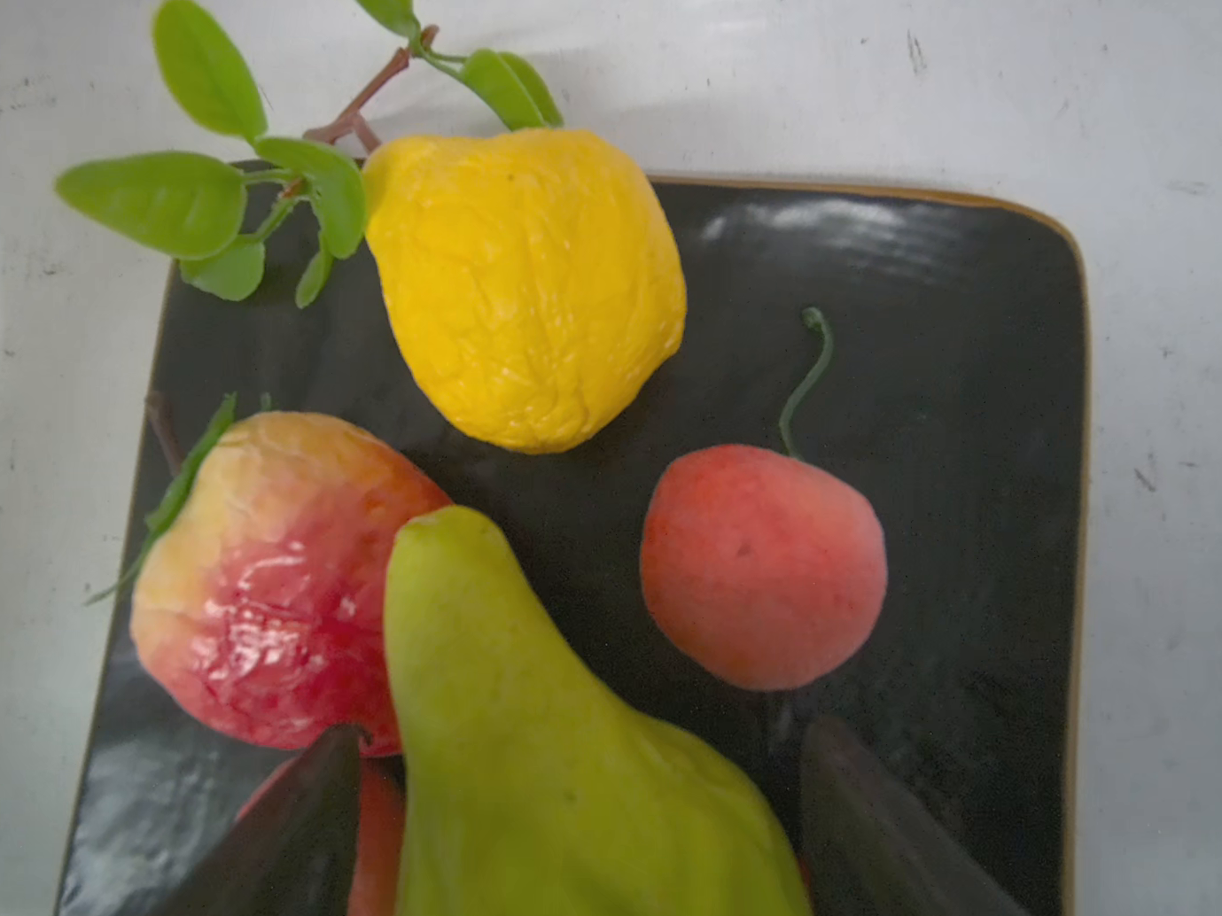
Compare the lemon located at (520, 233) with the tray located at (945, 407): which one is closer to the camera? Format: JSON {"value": "lemon"}
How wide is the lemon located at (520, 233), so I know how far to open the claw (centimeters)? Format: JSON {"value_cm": 5.3}
